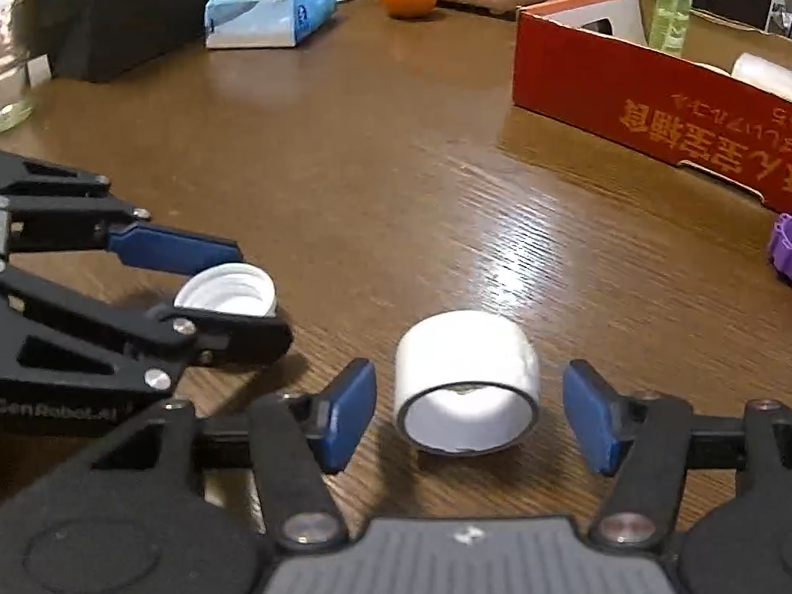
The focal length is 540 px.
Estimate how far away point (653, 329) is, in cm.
21.3
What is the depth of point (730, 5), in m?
3.882
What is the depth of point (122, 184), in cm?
27.7
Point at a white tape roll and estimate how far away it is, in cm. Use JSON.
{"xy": [467, 380], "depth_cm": 12.3}
